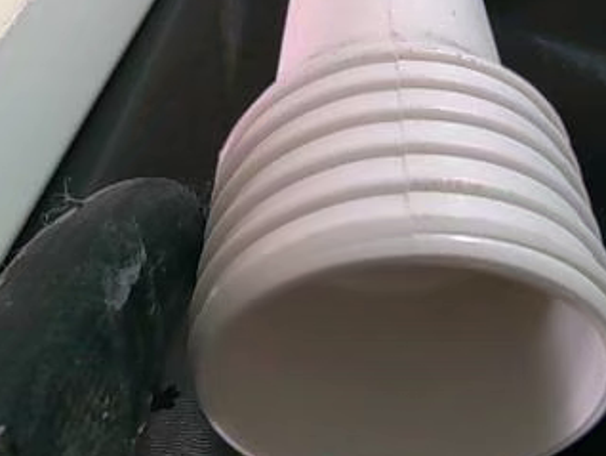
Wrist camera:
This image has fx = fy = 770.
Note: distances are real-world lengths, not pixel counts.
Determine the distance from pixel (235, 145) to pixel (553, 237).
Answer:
Roughly 4.0 cm.
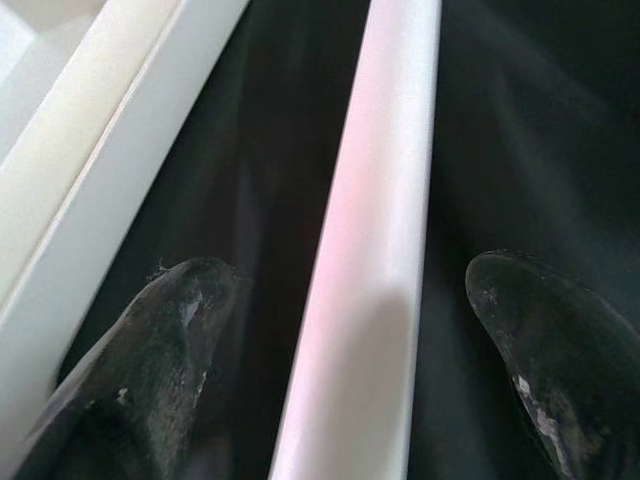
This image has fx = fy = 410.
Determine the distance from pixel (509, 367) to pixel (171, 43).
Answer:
Roughly 16.6 cm.
